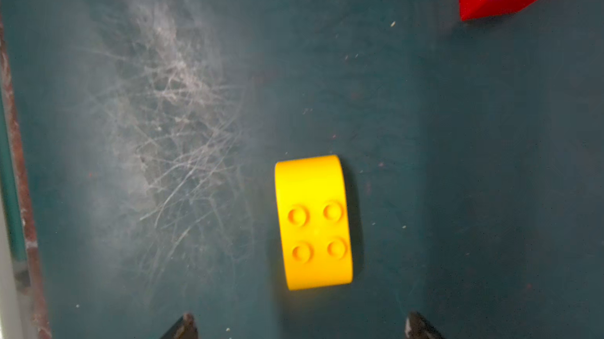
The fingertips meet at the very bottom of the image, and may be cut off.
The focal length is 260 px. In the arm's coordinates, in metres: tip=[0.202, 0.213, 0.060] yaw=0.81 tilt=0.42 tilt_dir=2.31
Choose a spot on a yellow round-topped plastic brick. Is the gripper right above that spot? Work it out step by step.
Yellow round-topped plastic brick: pixel (311, 194)
Where the gripper would land: (291, 291)
Error right in the picture ≈ 0.010 m
Error up in the picture ≈ 0.044 m
Picture right, in the arm's axes = (cos(yaw), sin(yaw)) = (cos(0.81), sin(0.81)) = (0.689, 0.724)
Picture up, in the arm's axes = (-sin(yaw), cos(yaw)) = (-0.724, 0.689)
Move = error right × picture right + error up × picture up = 0.010 × (0.689, 0.724) + 0.044 × (-0.724, 0.689) = (-0.025, 0.038) m
Goal = tip + move = (0.202, 0.213) + (-0.025, 0.038) = (0.177, 0.251) m
Distance to move = √((-0.025)² + 0.038²) = 0.045 m
Lined up (within 0.02 m)? 0.045 ≥ 0.02, so no
